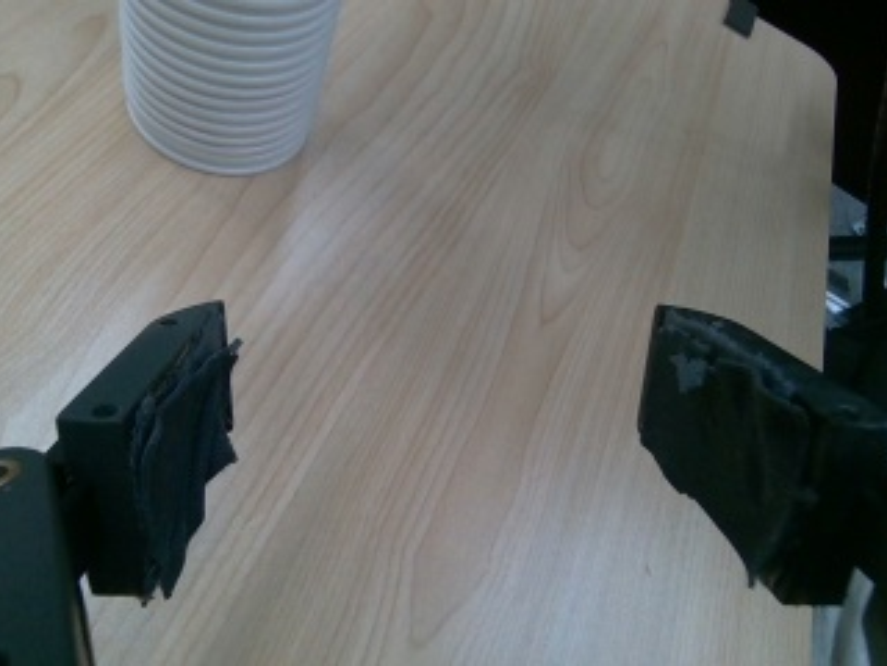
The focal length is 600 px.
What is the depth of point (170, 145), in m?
0.220
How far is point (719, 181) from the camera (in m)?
0.316
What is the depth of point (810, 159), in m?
0.353
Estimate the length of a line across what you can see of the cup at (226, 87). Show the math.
Physical span: about 6.8 cm
Opposite edges: (126, 87), (320, 87)
Span in pixels = 320 - 126 = 194 px
